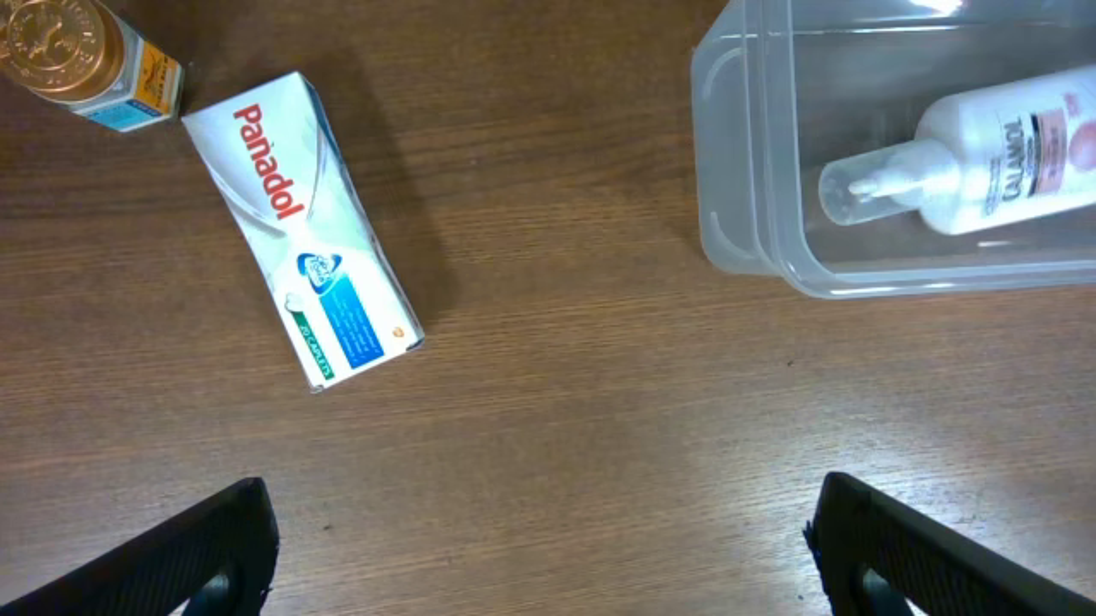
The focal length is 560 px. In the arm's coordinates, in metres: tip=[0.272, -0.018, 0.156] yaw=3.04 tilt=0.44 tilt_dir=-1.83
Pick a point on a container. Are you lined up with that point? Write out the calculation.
Container: at (824, 74)
Spot straight below the gripper: (523, 373)
Error right in the image ≈ 0.147 m
Error up in the image ≈ 0.148 m
Image right, in the arm's axes = (cos(yaw), sin(yaw)) = (cos(3.04), sin(3.04)) = (-0.995, 0.101)
Image up, in the arm's axes = (-sin(yaw), cos(yaw)) = (-0.101, -0.995)
Move = error right * image right + error up * image up = 0.147 * (-0.995, 0.101) + 0.148 * (-0.101, -0.995) = (-0.161, -0.132) m
Goal = tip + move = (0.272, -0.018) + (-0.161, -0.132) = (0.111, -0.150) m
Distance to move = sqrt((-0.161)^2 + (-0.132)^2) = 0.208 m
Lined up (within 0.02 m)? 0.208 >= 0.02, so no
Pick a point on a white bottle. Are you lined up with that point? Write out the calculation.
White bottle: at (995, 165)
Spot straight below the gripper: (523, 373)
Error right in the image ≈ 0.206 m
Error up in the image ≈ 0.096 m
Image right, in the arm's axes = (cos(yaw), sin(yaw)) = (cos(3.04), sin(3.04)) = (-0.995, 0.101)
Image up, in the arm's axes = (-sin(yaw), cos(yaw)) = (-0.101, -0.995)
Move = error right * image right + error up * image up = 0.206 * (-0.995, 0.101) + 0.096 * (-0.101, -0.995) = (-0.215, -0.075) m
Goal = tip + move = (0.272, -0.018) + (-0.215, -0.075) = (0.057, -0.093) m
Distance to move = sqrt((-0.215)^2 + (-0.075)^2) = 0.228 m
Lined up (within 0.02 m)? 0.228 >= 0.02, so no
